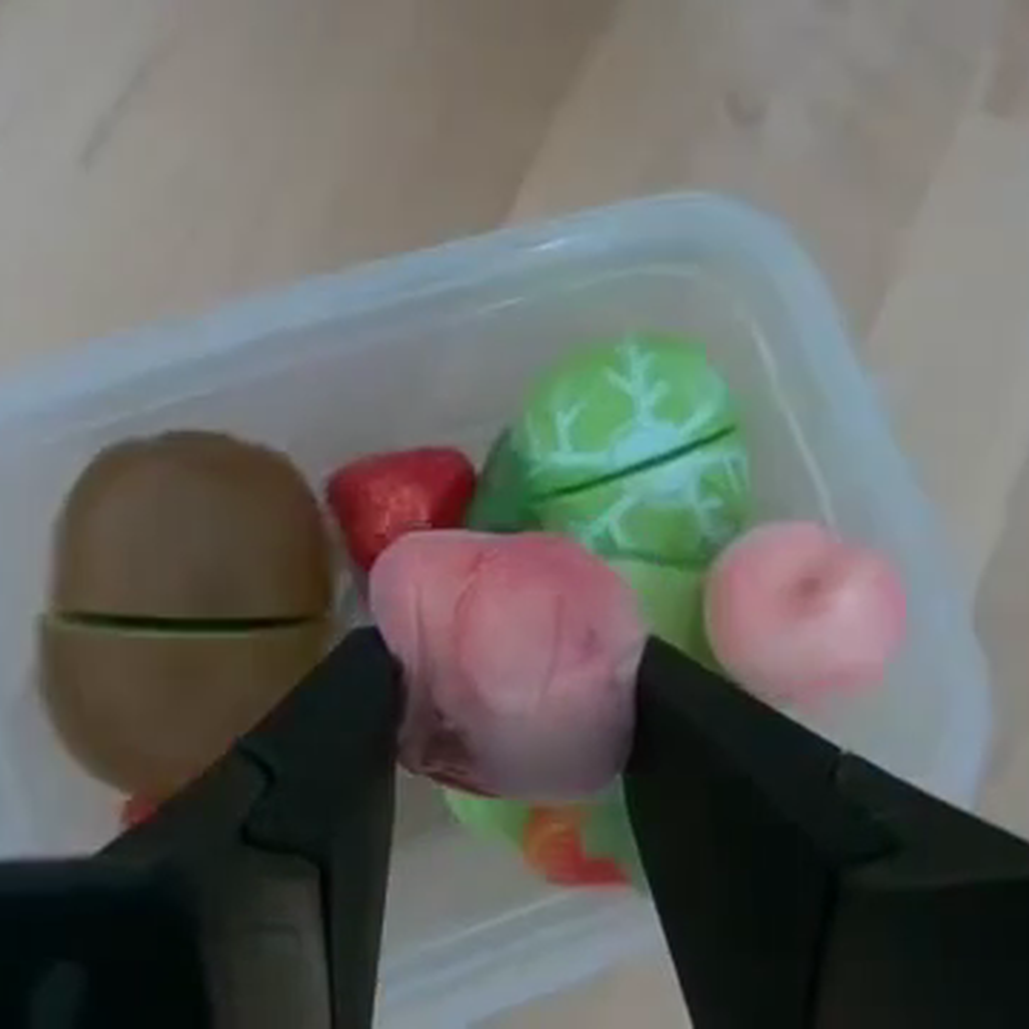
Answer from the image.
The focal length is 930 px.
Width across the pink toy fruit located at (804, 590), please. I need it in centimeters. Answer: Somewhere near 3.3 centimeters.
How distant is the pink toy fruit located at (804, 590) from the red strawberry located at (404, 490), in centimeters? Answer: Around 7.3 centimeters.
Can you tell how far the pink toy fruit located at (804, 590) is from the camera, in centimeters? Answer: I'd say 15.8 centimeters.
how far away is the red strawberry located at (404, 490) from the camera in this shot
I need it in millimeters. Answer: Around 172 millimeters.
